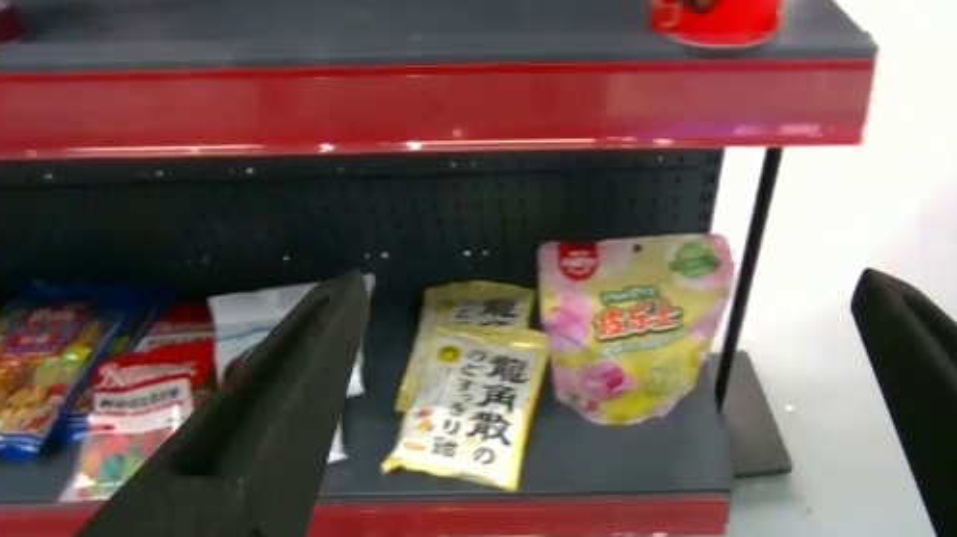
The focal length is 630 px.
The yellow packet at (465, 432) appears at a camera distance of 62.7 centimeters.
